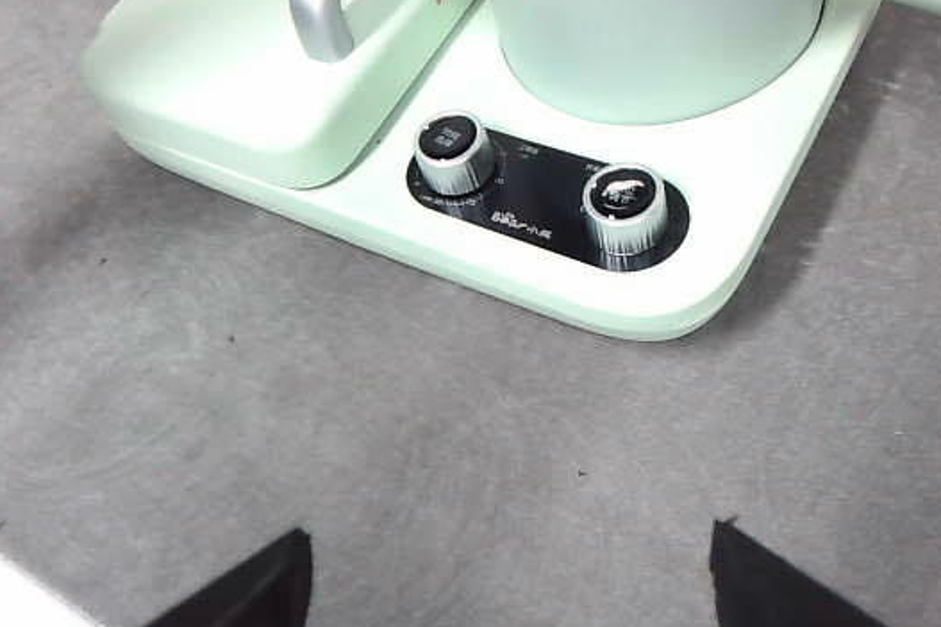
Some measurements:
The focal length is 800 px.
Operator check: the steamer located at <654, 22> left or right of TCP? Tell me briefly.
Right, that's it.

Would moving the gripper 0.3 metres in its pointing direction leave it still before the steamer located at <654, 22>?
No.

